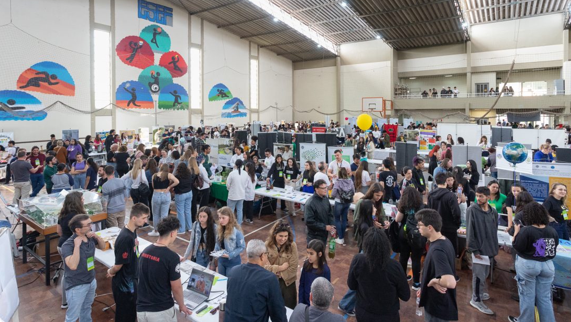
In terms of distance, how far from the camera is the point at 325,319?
6.34 feet

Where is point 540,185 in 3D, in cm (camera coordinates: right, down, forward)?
(446, 44, 582)

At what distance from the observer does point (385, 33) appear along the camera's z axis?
802 inches

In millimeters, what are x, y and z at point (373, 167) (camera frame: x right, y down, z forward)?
(3139, 235, 11885)

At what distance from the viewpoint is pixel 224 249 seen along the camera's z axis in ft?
11.8

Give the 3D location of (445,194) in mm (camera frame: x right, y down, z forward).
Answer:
(1950, 406, 4068)

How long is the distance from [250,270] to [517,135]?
47.5ft

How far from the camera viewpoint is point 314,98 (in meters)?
27.8

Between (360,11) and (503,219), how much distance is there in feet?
46.1

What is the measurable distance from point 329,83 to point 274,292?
25933 millimetres

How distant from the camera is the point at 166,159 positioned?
784cm

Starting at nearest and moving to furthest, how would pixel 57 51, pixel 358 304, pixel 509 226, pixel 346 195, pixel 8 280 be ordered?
1. pixel 8 280
2. pixel 358 304
3. pixel 509 226
4. pixel 346 195
5. pixel 57 51

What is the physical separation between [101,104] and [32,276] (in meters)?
12.6

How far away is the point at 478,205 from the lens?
3.86m

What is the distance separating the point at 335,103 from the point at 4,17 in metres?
20.3

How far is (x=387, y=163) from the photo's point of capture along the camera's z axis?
6.18m

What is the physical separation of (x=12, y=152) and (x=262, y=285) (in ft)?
39.9

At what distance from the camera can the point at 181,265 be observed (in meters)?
3.75

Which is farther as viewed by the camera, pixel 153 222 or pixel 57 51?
pixel 57 51

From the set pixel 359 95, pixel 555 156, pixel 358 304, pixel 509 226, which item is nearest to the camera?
pixel 358 304

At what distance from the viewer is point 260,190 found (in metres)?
7.42

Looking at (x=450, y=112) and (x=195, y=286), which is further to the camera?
(x=450, y=112)

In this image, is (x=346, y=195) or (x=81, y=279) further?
(x=346, y=195)
